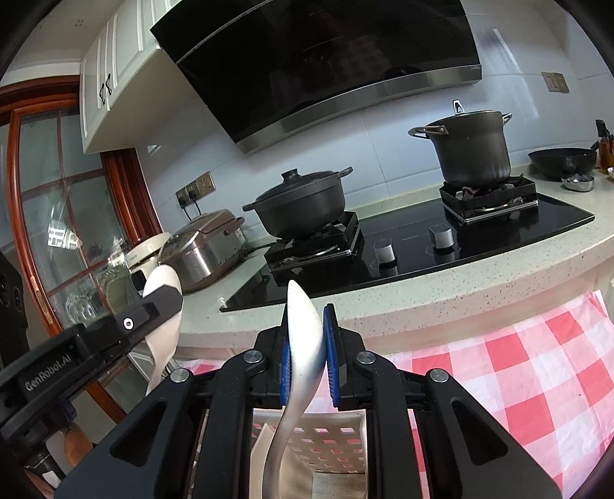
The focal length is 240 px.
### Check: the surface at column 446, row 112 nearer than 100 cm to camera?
yes

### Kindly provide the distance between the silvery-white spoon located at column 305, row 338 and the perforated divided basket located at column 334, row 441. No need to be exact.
10 cm

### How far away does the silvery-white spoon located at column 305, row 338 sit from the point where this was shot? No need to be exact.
9 cm

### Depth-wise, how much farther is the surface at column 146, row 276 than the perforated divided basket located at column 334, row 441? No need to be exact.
66 cm

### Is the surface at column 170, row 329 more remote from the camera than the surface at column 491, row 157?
no

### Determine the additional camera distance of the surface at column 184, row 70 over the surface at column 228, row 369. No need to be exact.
44 cm

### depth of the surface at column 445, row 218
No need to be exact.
48 cm

